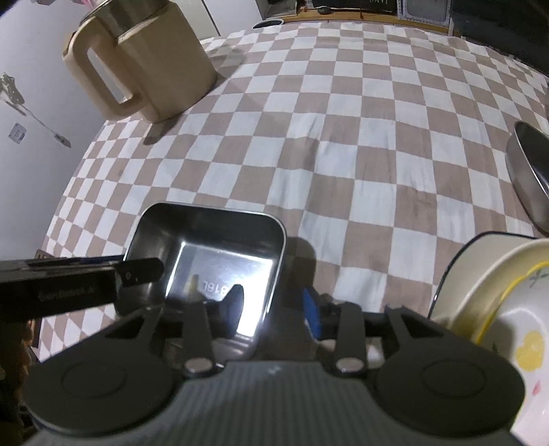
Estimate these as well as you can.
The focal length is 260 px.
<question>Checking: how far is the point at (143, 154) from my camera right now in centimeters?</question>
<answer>roughly 31.0 cm</answer>
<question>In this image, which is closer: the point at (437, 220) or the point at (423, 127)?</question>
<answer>the point at (437, 220)</answer>
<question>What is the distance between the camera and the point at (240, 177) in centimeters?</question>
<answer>roughly 24.8 cm</answer>
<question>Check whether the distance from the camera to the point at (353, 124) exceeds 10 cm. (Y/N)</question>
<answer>Y</answer>
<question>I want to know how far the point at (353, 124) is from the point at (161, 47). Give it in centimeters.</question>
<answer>roughly 25.6 cm</answer>
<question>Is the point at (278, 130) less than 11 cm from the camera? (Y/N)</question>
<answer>N</answer>
